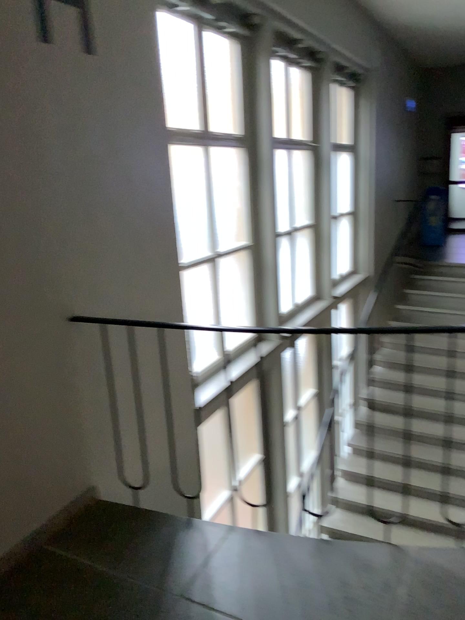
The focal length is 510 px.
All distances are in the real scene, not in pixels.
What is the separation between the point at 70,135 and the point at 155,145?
66cm

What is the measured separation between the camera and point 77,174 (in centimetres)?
230

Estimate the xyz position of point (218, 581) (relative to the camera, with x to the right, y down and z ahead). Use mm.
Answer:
(-51, 1048, 1932)

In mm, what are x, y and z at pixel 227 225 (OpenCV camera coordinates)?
(-31, -636, 4184)

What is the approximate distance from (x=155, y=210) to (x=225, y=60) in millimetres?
1853

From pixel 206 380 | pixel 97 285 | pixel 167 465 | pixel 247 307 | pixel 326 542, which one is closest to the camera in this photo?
pixel 326 542

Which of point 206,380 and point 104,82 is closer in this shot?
point 104,82

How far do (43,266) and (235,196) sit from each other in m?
2.39

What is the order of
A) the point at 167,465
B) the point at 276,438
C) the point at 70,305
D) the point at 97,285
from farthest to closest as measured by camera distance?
the point at 276,438
the point at 167,465
the point at 97,285
the point at 70,305

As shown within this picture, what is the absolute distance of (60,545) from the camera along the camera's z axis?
2158 millimetres

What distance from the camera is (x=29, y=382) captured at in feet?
6.97

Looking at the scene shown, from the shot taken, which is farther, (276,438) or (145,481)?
(276,438)

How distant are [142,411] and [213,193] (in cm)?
181

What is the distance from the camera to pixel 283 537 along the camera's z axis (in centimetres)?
212

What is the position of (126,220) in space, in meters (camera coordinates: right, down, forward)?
(-0.54, -0.43, 2.63)

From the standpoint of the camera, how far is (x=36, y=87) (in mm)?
2068

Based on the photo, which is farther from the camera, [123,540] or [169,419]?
[169,419]

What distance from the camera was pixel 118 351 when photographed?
8.65ft

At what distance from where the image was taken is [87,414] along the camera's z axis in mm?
2469

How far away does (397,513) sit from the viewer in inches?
82.0

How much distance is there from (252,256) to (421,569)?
3.03 meters

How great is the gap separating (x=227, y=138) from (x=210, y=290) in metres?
1.23

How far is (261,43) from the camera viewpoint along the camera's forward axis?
14.0 ft
